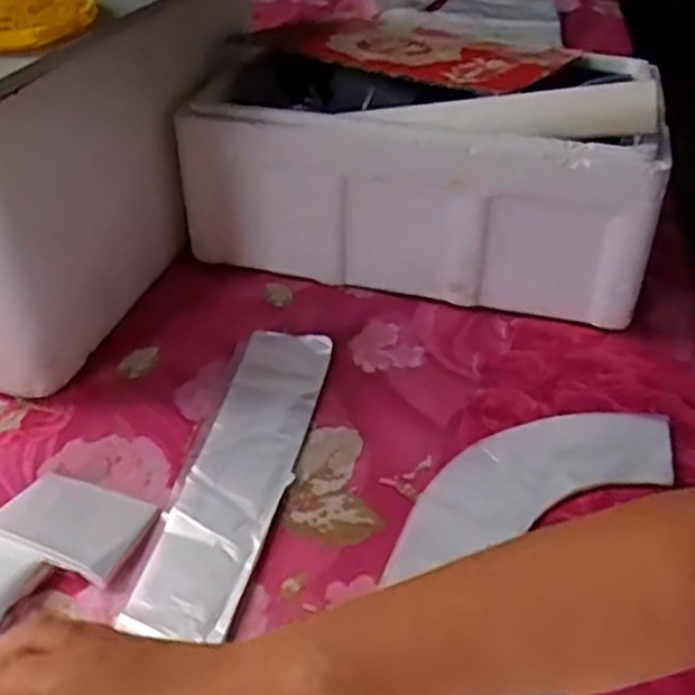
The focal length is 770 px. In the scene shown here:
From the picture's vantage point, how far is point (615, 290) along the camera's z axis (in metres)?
0.618

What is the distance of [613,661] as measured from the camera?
1.086 ft

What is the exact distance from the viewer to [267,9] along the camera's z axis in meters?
1.393

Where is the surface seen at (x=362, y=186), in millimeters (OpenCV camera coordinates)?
(12, -130, 615)

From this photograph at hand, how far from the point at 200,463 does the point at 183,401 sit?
0.221ft

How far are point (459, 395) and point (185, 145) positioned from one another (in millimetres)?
309

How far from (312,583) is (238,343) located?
230 millimetres

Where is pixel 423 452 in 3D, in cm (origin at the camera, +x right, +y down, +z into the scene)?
(5.2, 7.2, 54.5)

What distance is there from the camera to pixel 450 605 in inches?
13.00

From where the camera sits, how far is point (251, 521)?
0.494 meters

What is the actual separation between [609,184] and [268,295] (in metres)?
0.296

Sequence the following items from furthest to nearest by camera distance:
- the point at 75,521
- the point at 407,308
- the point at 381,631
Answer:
the point at 407,308, the point at 75,521, the point at 381,631

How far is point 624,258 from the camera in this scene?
599mm

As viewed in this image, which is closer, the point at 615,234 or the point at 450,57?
the point at 615,234

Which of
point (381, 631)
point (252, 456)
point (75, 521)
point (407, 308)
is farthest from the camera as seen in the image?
point (407, 308)

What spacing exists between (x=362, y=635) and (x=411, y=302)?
385mm

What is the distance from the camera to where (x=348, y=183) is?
0.616 meters

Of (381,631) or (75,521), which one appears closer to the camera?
(381,631)

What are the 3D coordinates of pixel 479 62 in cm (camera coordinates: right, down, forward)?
(11.5, -25.0, 66.0)

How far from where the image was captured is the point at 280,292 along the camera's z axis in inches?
26.76

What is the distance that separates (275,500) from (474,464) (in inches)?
5.31

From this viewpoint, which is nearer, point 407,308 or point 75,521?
point 75,521

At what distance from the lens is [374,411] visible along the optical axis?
574 millimetres
